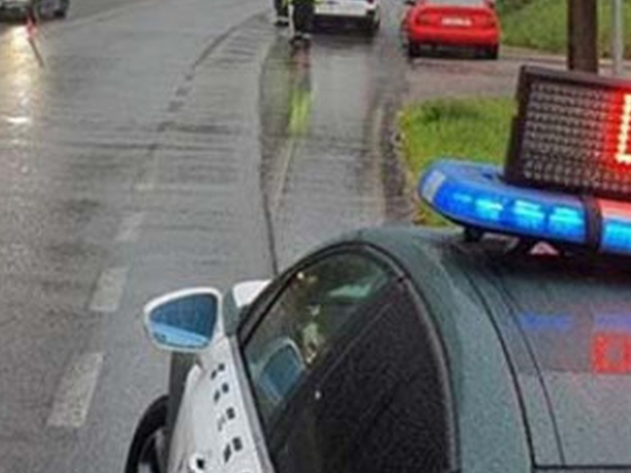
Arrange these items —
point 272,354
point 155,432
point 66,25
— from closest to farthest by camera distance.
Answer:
point 272,354 → point 155,432 → point 66,25

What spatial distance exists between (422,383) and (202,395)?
1.43 m

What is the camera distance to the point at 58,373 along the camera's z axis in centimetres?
754

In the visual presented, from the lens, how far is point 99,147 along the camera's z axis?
52.8 feet

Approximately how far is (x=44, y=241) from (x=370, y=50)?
2235 centimetres

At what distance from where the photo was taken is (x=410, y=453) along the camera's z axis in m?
2.52

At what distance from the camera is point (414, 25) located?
3085cm

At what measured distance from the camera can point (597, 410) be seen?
2372 mm

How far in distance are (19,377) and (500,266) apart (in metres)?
4.71

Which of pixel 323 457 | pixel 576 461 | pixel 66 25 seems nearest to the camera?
pixel 576 461

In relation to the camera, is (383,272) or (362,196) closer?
(383,272)

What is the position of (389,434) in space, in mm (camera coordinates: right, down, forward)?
(116, 308, 2666)

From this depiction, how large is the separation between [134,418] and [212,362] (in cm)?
283

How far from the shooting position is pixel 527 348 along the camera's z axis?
2.59m

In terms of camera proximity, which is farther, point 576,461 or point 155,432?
point 155,432

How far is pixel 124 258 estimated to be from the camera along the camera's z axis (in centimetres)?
1045

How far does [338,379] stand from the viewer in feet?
10.3

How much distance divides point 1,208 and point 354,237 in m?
8.94

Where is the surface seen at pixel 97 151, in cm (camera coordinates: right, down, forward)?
(-201, -79, 1577)

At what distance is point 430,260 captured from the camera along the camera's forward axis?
124 inches

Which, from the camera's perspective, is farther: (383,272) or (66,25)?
(66,25)

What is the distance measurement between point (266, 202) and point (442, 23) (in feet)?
60.2

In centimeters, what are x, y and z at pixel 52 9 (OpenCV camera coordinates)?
(-593, -513, 3846)
